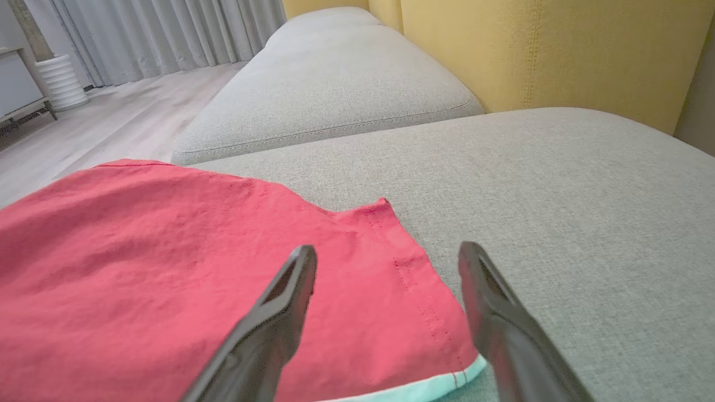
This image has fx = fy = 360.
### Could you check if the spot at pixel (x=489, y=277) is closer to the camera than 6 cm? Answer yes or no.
No

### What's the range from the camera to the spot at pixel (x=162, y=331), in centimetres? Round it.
It's 16 cm away.

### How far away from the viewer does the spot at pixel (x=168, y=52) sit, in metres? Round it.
3.43 m from the camera.

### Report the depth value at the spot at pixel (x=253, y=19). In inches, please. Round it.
Around 132 in.

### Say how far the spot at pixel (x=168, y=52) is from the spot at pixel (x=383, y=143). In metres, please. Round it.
About 3.74 m apart.

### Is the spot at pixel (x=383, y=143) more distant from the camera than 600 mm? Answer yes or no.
No

